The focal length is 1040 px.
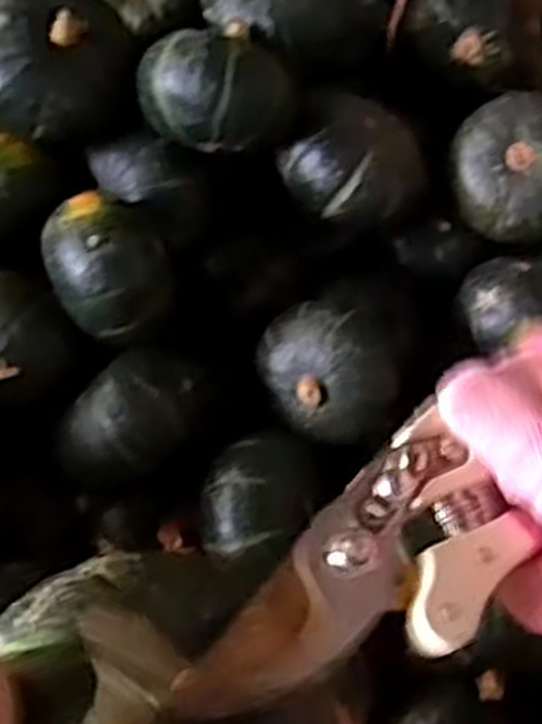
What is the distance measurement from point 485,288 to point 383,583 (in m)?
0.342

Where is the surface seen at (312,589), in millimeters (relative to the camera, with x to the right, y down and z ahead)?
(11, 60, 275)

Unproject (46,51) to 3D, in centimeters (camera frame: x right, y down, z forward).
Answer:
(-11.3, -15.9, 55.0)

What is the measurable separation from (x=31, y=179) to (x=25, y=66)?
0.061 m

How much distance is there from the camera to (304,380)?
560mm

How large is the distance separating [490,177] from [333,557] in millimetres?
376

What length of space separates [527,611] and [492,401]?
0.219 feet

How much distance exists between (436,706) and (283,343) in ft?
0.674

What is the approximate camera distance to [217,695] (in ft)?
0.830

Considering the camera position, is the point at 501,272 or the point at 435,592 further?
the point at 501,272

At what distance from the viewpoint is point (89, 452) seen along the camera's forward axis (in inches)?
21.35

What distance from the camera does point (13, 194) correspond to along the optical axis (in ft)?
1.873

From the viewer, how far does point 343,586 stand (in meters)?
0.276

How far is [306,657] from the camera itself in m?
0.264

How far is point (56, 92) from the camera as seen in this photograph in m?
0.553

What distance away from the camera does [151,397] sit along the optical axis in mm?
539

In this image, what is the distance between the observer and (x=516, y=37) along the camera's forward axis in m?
0.702

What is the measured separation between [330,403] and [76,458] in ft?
0.443

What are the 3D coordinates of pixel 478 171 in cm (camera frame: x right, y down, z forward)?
(12.2, -11.1, 59.8)
